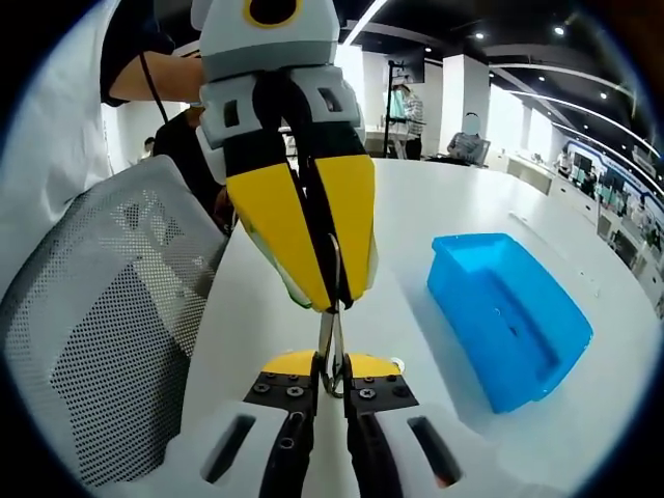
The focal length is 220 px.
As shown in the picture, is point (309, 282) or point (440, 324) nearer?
point (309, 282)

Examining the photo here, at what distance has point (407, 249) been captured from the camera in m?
0.27

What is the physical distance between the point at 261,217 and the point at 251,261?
0.20 metres

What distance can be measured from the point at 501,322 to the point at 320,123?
154 millimetres

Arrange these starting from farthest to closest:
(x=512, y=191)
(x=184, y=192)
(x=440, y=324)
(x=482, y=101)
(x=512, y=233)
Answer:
1. (x=482, y=101)
2. (x=512, y=191)
3. (x=512, y=233)
4. (x=184, y=192)
5. (x=440, y=324)

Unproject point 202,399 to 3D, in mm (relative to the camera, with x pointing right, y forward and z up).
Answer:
(-95, 112, -106)

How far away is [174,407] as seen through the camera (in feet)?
0.36

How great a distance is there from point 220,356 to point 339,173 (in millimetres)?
162

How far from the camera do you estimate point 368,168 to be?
69mm

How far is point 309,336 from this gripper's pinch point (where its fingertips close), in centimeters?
4.8

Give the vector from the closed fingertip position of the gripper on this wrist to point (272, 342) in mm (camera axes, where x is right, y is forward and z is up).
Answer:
(-53, 36, -10)

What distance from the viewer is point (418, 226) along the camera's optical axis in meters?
0.32

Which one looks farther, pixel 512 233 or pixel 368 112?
pixel 368 112

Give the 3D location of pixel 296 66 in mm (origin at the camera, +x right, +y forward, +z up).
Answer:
(-21, 89, 105)

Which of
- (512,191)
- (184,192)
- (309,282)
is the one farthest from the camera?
(512,191)

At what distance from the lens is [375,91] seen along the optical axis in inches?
127.12

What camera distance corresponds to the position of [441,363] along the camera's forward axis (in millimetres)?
141

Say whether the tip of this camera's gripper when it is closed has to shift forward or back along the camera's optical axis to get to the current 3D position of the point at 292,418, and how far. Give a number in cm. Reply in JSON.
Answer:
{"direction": "back", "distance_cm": 7.2}

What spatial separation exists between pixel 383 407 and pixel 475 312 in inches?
4.62

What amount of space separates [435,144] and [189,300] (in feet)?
15.75

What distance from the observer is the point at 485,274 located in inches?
8.57

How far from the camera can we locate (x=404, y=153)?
2189mm

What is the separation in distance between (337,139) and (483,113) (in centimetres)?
486.5

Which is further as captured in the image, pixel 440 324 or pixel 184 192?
pixel 184 192

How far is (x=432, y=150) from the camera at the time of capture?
384.2 centimetres

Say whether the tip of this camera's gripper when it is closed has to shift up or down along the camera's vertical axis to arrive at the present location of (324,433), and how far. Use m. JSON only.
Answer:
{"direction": "down", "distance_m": 0.051}

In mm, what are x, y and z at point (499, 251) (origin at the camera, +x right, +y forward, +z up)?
(198, 207, 3)
